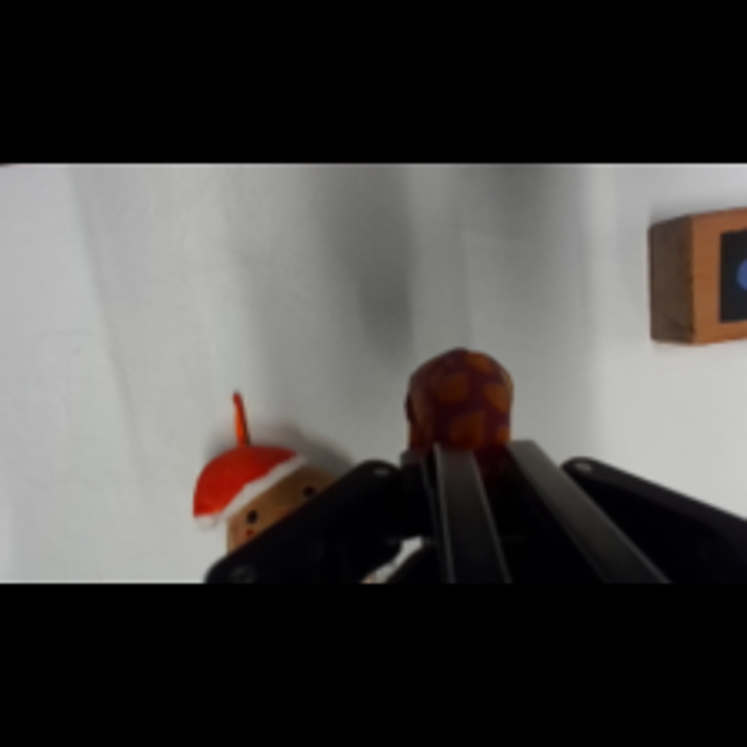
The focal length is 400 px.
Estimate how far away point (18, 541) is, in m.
0.310
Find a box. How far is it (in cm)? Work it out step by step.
Pixel: (698, 275)
Opposite edges: (696, 215), (696, 345)
Apparent span = 345 - 215 = 130 px
True span: about 8.6 cm
Depth = focal length * true span / apparent span = 400 * 8.6 / 130 = 26.5 cm
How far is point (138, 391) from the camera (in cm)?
30.0
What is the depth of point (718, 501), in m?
0.334
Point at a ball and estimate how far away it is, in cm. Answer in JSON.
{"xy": [458, 401], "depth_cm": 12.6}
